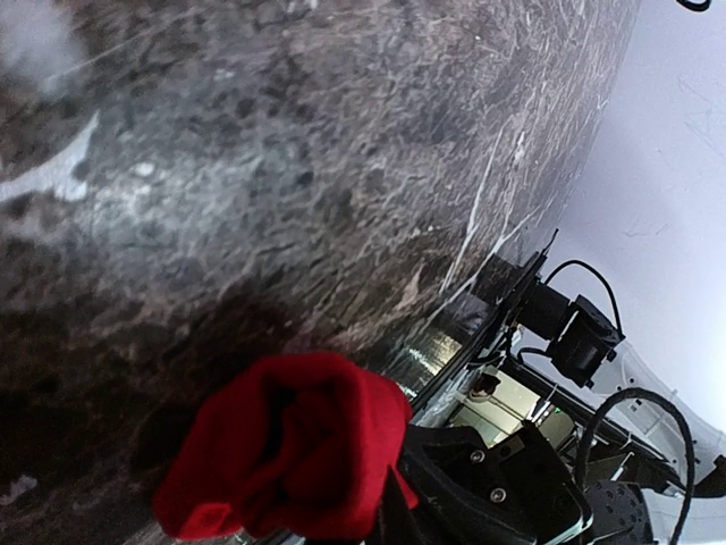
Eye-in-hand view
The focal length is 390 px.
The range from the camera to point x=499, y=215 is 17.2 centimeters.
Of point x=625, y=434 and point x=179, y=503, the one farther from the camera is point x=625, y=434.
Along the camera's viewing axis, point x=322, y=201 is 6.3 centimeters out.
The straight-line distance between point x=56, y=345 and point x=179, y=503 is 4.5 centimeters.
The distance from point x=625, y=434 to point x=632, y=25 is 71.2 centimeters.
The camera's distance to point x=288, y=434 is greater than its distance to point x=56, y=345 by 3.2 centimeters.
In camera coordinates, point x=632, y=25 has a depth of 33.9 centimeters.
